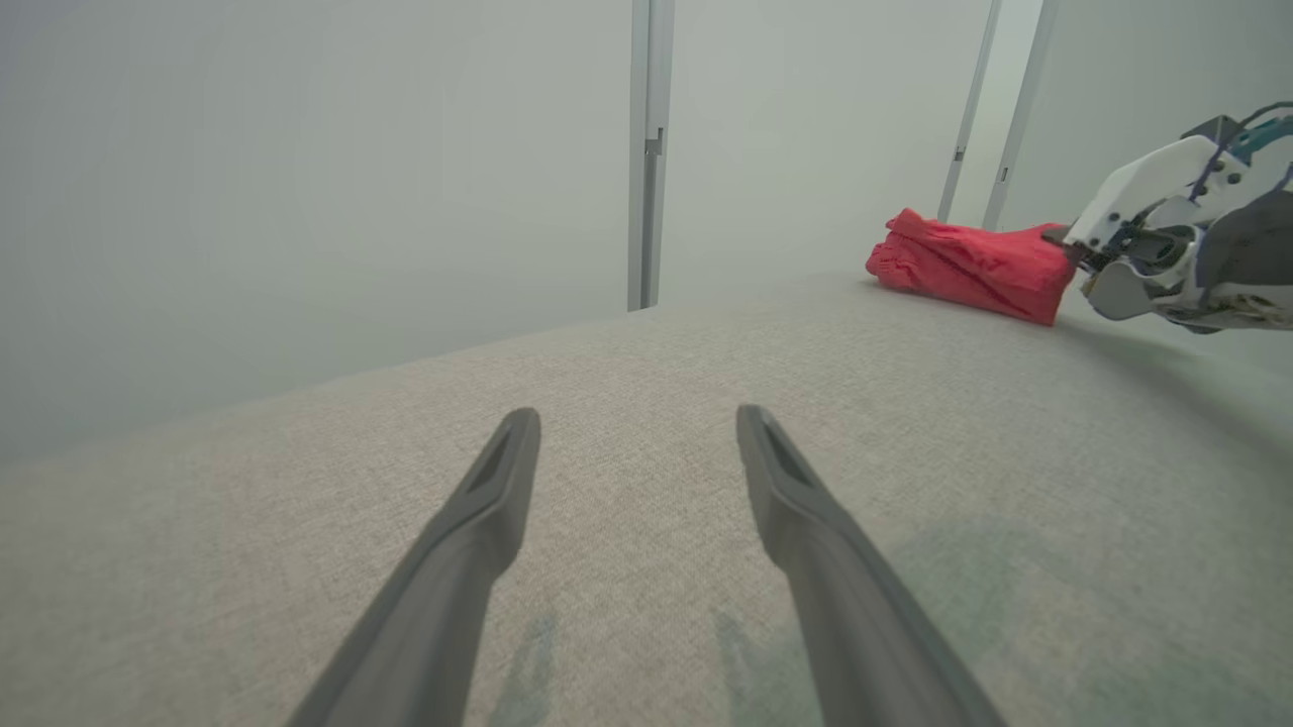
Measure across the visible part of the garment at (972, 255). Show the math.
Real span ~ 15.0 cm
Edge pixels: (887, 235), (1069, 279)
Span in pixels = sqrt((1069 - 887)**2 + (279 - 235)**2) = 187 px
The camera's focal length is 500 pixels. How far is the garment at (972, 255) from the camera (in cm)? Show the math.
Depth = focal length * real span / span in pixels = 500 * 15.0 / 187 = 40.1 cm
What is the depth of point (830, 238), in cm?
102.1
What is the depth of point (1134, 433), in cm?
22.5
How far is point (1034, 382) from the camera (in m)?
0.27
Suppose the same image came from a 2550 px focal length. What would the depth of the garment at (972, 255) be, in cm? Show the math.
Depth = focal length * real span / span in pixels = 2550 * 15.0 / 187 = 204.5 cm
